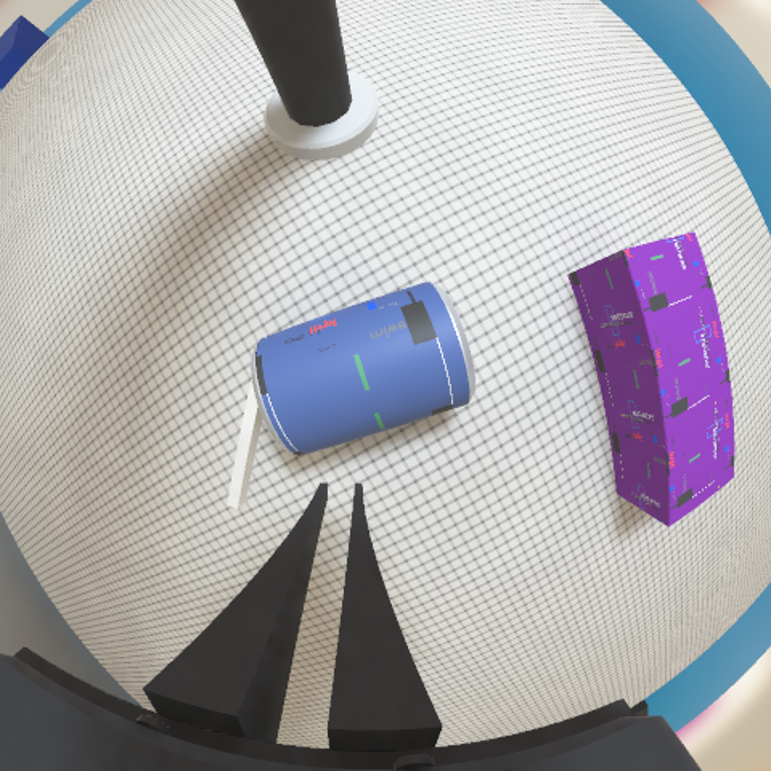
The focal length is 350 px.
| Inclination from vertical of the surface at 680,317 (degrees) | 90 |
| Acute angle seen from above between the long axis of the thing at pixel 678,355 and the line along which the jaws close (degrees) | 70 |
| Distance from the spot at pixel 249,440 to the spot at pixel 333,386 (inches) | 3.9 |
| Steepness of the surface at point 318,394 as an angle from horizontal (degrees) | 6 |
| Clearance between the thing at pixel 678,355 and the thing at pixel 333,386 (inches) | 4.3 |
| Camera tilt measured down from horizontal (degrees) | 86 |
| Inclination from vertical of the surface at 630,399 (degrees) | 0 |
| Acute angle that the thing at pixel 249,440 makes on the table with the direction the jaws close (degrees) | 75 |
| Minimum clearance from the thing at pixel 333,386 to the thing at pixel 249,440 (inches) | 0.5 |
